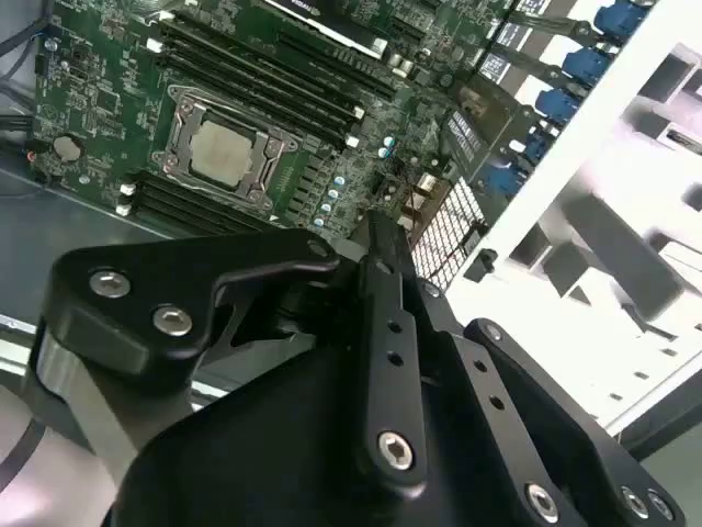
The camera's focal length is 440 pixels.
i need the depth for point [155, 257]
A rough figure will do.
83 millimetres
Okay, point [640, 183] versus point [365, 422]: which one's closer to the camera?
point [365, 422]
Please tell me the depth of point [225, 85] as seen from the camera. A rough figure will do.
314 millimetres
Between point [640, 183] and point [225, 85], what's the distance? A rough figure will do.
339 millimetres
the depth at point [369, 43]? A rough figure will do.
236 millimetres
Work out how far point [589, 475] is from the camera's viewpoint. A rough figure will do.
84 millimetres
